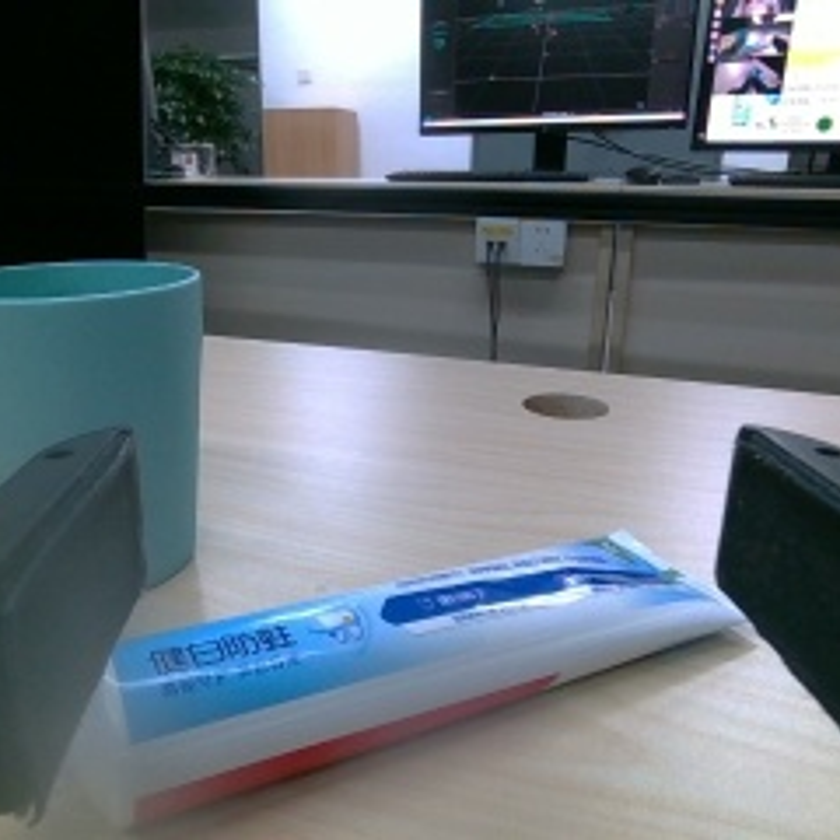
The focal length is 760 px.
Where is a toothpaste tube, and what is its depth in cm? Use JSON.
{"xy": [246, 698], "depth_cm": 16.1}
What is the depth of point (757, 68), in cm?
149.6
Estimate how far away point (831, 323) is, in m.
1.330
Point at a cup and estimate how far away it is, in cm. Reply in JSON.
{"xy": [64, 341], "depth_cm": 21.0}
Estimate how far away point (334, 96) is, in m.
2.488
